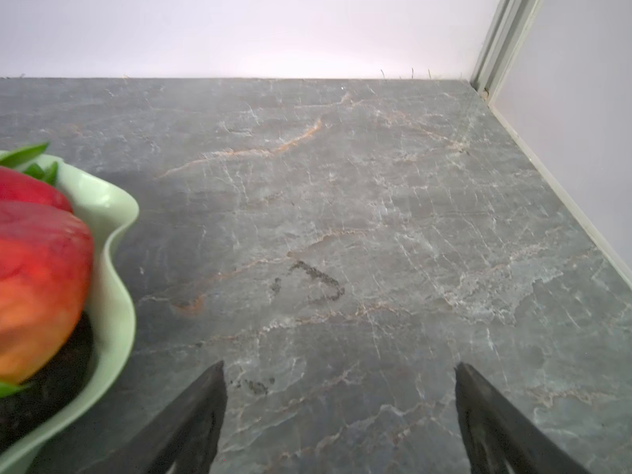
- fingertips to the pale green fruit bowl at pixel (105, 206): 14.6cm
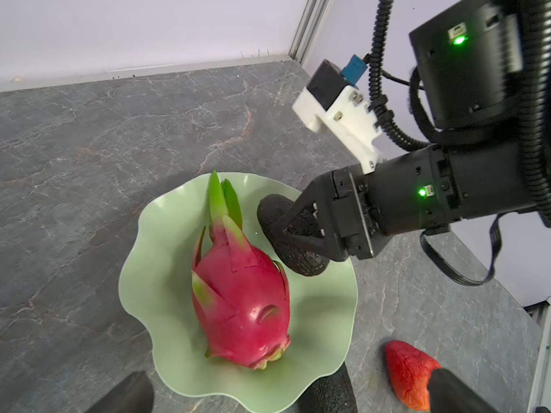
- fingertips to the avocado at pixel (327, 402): 18.8cm
